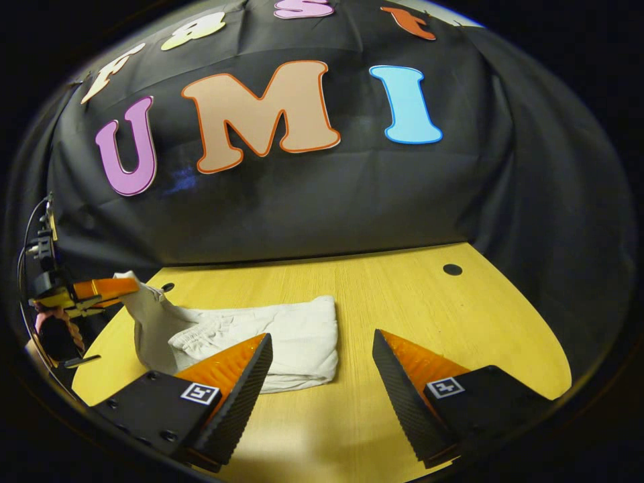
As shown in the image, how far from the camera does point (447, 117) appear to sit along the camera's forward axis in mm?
391

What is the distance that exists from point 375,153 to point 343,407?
53.7cm

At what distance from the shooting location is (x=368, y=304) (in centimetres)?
39.8

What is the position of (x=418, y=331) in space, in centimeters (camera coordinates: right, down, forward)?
(16.8, 17.5, 31.2)

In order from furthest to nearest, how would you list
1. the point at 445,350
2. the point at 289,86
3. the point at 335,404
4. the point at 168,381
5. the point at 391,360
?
the point at 289,86 → the point at 445,350 → the point at 335,404 → the point at 391,360 → the point at 168,381

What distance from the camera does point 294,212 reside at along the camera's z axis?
1.614ft

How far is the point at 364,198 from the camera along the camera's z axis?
1.573ft

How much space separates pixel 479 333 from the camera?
0.269 meters

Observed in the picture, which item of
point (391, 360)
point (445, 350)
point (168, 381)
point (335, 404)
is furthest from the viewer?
point (445, 350)

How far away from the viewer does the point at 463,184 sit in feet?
1.509

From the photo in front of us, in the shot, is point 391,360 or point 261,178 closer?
point 391,360

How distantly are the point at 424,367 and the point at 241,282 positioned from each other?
50.8 cm

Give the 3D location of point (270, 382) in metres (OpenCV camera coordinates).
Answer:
(-0.077, 0.238, 0.248)

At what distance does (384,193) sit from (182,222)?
1.695 ft

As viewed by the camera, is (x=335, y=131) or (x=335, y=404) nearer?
(x=335, y=404)

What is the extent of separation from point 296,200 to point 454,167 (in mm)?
413

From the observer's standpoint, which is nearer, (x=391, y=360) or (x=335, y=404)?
(x=391, y=360)

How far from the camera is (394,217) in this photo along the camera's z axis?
502 millimetres

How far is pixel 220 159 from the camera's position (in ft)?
1.331

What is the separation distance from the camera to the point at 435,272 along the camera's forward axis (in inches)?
17.85

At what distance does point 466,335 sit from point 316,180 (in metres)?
0.465

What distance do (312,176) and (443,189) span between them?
12.83 inches

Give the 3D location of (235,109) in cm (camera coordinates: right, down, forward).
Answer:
(-18.4, -32.7, 35.5)
